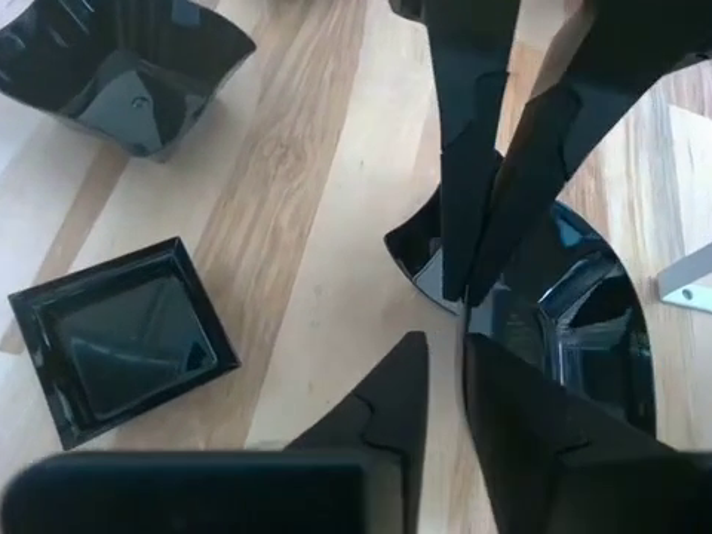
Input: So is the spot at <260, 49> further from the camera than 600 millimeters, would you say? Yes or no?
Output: no
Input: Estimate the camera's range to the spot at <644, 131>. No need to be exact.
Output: 316 millimeters
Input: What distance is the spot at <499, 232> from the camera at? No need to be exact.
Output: 106 millimeters
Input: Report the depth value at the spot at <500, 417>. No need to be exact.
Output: 77 millimeters
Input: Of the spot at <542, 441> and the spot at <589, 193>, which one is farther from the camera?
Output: the spot at <589, 193>
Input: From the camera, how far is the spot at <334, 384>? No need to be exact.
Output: 210 millimeters
